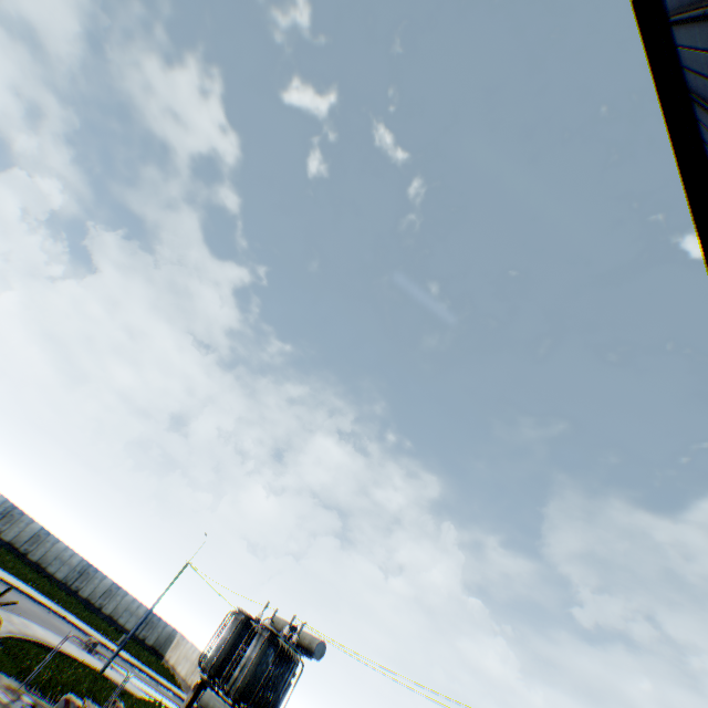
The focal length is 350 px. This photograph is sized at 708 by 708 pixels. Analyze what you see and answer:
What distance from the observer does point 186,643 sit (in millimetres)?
46000

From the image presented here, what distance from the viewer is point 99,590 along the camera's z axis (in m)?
43.6

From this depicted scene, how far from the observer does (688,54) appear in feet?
18.6

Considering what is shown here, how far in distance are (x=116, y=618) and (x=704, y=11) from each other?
6425 cm

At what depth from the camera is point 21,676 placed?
16.1 m

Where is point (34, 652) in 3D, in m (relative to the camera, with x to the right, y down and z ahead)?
(-16.45, 15.37, 18.25)

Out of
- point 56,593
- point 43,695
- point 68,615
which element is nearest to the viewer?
point 43,695

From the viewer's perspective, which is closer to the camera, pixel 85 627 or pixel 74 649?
pixel 74 649

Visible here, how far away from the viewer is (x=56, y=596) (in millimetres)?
35438

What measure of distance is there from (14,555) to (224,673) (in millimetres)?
37826

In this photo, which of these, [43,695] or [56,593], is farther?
[56,593]

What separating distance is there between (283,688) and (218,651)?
3553 millimetres

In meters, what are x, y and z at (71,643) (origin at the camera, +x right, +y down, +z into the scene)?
(-20.25, 20.72, 25.36)

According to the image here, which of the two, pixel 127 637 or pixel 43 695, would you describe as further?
pixel 127 637

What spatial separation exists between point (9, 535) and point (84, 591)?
10.7 meters

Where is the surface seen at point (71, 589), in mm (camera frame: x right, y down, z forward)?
(-33435, 27808, 41875)

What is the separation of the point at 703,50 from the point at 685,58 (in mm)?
1929

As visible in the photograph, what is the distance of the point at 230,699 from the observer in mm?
14656

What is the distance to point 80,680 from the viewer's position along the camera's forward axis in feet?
63.0

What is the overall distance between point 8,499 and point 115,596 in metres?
17.4

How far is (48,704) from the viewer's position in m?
15.2

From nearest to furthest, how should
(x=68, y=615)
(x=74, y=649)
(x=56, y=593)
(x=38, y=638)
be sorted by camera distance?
(x=38, y=638)
(x=74, y=649)
(x=68, y=615)
(x=56, y=593)

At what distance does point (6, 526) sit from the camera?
39219mm
